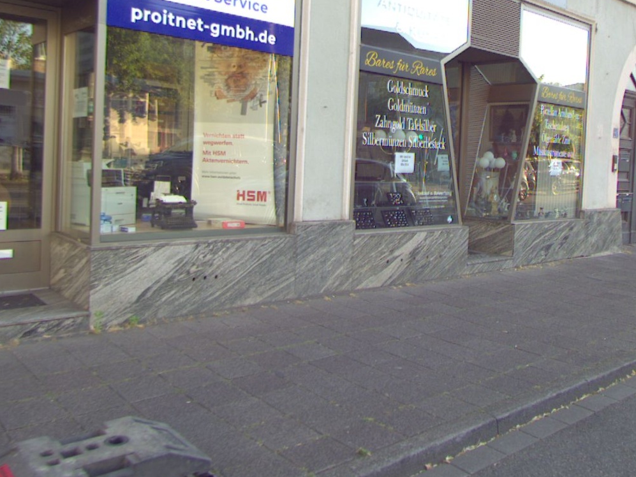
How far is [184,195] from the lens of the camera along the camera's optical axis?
5.52 meters

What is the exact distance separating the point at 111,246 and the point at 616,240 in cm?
795

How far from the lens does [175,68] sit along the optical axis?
22.6ft

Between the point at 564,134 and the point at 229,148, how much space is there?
5.07m

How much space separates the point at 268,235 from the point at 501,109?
23.1 ft

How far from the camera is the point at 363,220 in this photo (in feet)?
21.2

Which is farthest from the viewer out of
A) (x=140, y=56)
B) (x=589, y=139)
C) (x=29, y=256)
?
(x=589, y=139)

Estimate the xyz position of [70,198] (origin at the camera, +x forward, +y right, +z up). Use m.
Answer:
(5.24, -2.04, 0.32)

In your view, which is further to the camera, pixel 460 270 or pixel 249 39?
pixel 460 270

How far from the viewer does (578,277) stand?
24.2 ft

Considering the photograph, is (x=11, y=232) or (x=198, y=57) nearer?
(x=11, y=232)

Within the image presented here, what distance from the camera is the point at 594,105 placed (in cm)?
908

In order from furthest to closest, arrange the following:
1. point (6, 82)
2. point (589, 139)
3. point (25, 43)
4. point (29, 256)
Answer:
point (25, 43), point (589, 139), point (29, 256), point (6, 82)

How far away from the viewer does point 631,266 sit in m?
8.34

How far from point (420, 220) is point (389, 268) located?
79 centimetres

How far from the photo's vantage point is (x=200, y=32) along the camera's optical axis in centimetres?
490

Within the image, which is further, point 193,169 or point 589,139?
point 589,139

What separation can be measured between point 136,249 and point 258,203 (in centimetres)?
141

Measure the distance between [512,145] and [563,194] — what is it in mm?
1350

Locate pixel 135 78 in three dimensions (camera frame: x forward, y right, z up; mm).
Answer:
(6975, -2037, 1725)

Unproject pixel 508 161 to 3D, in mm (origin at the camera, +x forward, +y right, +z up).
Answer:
(10444, 3167, 1238)

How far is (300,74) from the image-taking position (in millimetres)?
5539

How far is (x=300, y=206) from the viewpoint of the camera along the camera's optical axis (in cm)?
575
